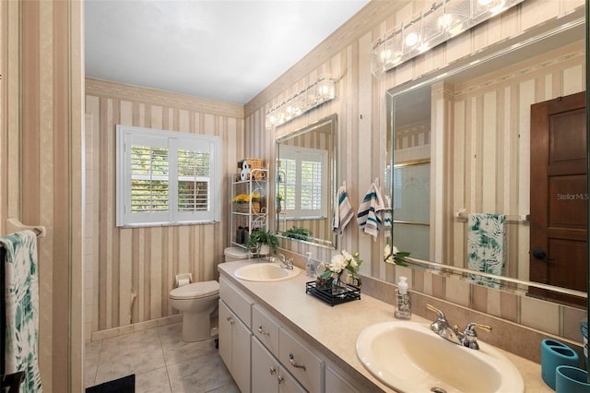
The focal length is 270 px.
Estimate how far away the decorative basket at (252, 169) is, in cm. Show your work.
Endpoints: (237, 167), (264, 167)
Real size ≈ 27.8 cm
Size in the image = 264 - 237 = 27 px
Depth = focal length · real size / size in the image = 270 · 27.8 / 27 = 278.0 cm
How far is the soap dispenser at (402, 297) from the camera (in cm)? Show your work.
Endpoints: (402, 276), (402, 319)
Real size ≈ 20.6 cm
Size in the image = 319 - 276 = 43 px
Depth = focal length · real size / size in the image = 270 · 20.6 / 43 = 129.3 cm
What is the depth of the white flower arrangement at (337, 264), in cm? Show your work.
Endpoints: (318, 277), (361, 260)
Real size ≈ 26.0 cm
Size in the image = √((361 - 318)² + (277 - 260)²) = 46 px
Depth = focal length · real size / size in the image = 270 · 26.0 / 46 = 152.6 cm
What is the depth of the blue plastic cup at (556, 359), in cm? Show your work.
Endpoints: (554, 339), (554, 389)
Real size ≈ 15.2 cm
Size in the image = 389 - 339 = 50 px
Depth = focal length · real size / size in the image = 270 · 15.2 / 50 = 82.1 cm
